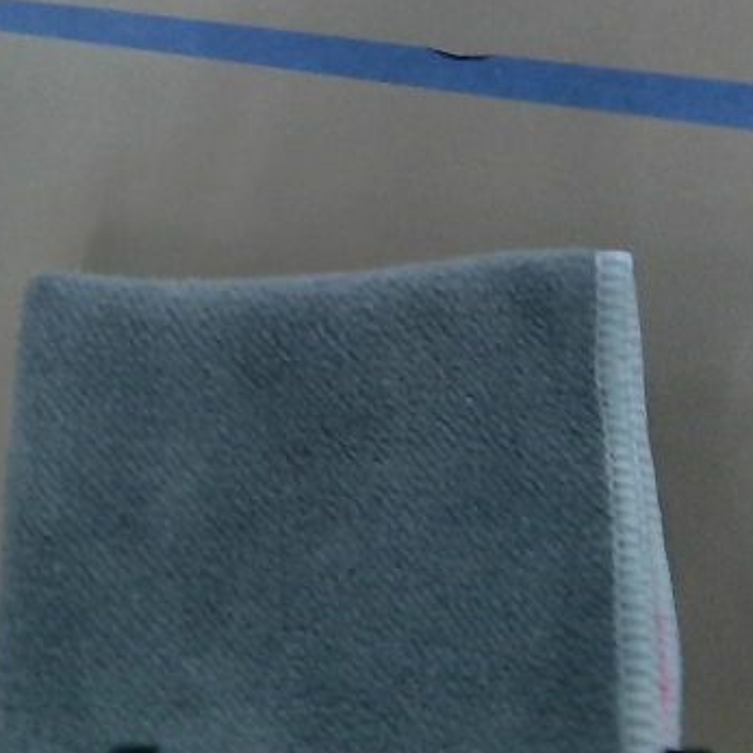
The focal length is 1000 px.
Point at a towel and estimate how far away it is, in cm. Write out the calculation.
Location: (328, 515)
Opposite edges: (7, 505), (656, 505)
Size in pixels = 656 - 7 = 649 px
Real size ≈ 13.2 cm
Depth = focal length × real size / size in pixels = 1000 × 13.2 / 649 = 20.3 cm
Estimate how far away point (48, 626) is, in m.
0.205
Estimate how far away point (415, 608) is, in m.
0.186
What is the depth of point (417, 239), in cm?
22.2
